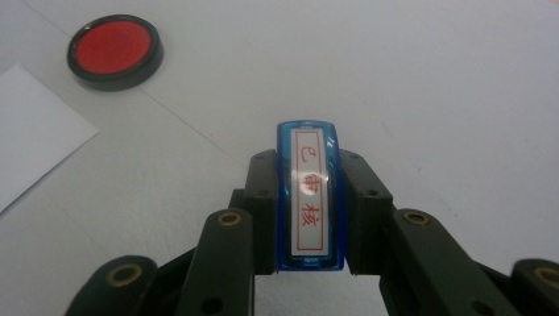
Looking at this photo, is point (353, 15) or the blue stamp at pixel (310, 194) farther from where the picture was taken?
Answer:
I'd go with point (353, 15).
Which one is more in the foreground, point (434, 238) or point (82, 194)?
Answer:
It's point (434, 238).
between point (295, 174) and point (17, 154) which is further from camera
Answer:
Point (17, 154) lies farther out.
